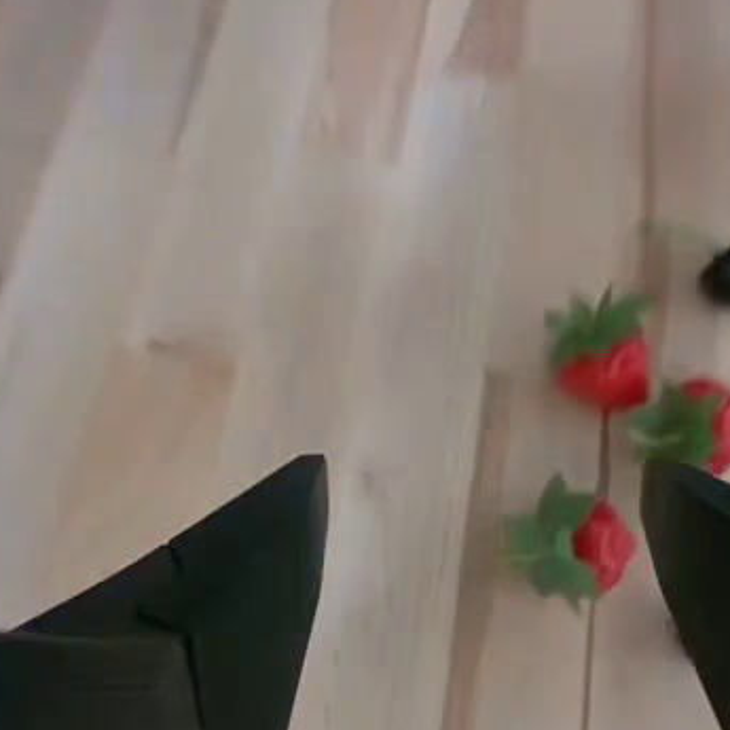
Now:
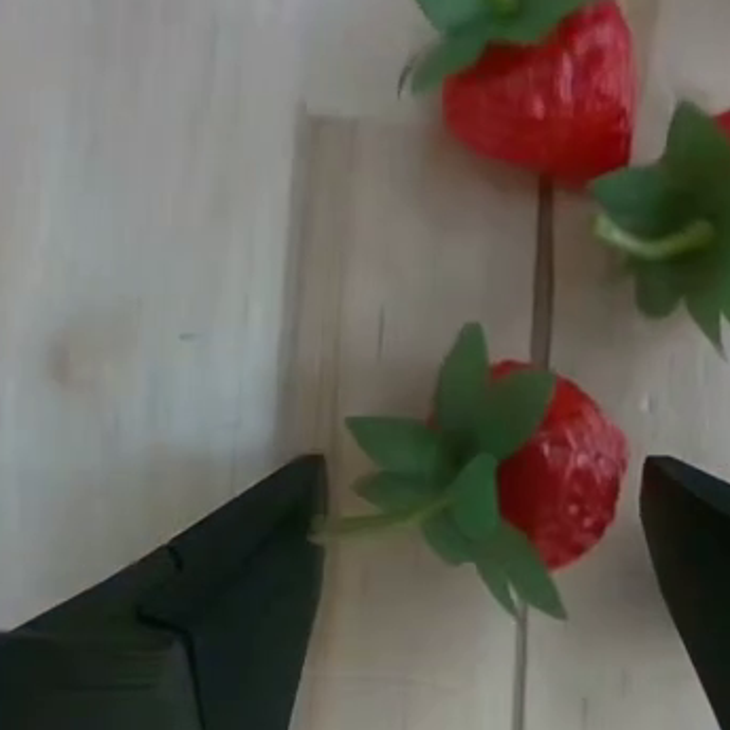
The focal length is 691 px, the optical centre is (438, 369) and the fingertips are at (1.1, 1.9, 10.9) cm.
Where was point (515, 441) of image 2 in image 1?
[579, 524]
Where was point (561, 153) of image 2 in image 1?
[613, 398]
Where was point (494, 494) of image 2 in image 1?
[570, 545]
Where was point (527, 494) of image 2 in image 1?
[586, 545]
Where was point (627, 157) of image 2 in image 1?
[644, 400]
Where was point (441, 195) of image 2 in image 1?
[554, 413]
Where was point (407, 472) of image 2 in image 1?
[536, 537]
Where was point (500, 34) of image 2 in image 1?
[585, 349]
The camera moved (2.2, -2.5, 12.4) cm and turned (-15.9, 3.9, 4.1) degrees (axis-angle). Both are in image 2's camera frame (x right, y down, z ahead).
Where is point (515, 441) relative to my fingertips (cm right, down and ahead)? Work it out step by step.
Same point in image 1: (579, 524)
Lens distortion: small
With the camera's turn undone = (579, 524) rotated by (15.9, -3.9, -4.1) degrees = (532, 321)
Parallax in y = 321 - 441 = -120 px
Pixels from centre = 321 - 369 = -48 px
Depth = (focal length * move down - pixels from centre * move ahead) / parallax = (691 * (-2.5) - (-48) * 12.4) / (-120) = (-1727.5 - (-595.2)) / (-120) = -1132.3 / (-120) = 9.4 cm
Right of the camera = (x - centre x) * depth / focal length = (515 - 438) * 9.4 / 691 = 1.0 cm
Down from the camera = (y - centre y) * depth / focal length = (441 - 369) * 9.4 / 691 = 1.0 cm
From the fingertips = (right, down, depth) - fingertips = (1.0, 1.0, 9.4) - (1.1, 1.9, 10.9) = (-0.1, -0.9, -1.5) cm
Between the fingers? maybe
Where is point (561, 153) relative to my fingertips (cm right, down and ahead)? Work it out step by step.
Same point in image 1: (613, 398)
Lens distortion: small
With the camera's turn undone = (613, 398) rotated by (15.9, -3.9, -4.1) degrees = (563, 193)
Parallax in y = 193 - 153 = 40 px
Pixels from centre = 193 - 369 = -176 px
Depth = (focal length * move down - pixels from centre * move ahead) / parallax = (691 * (-2.5) - (-176) * 12.4) / 40 = (-1727.5 - (-2182.4)) / 40 = 454.9 / 40 = 11.4 cm
Right of the camera = (x - centre x) * depth / focal length = (561 - 438) * 11.4 / 691 = 2.0 cm
Down from the camera = (y - centre y) * depth / focal length = (153 - 369) * 11.4 / 691 = -3.6 cm
From the fingertips = (right, down, depth) - fingertips = (2.0, -3.6, 11.4) - (1.1, 1.9, 10.9) = (0.9, -5.5, 0.5) cm
Between the fingers? no
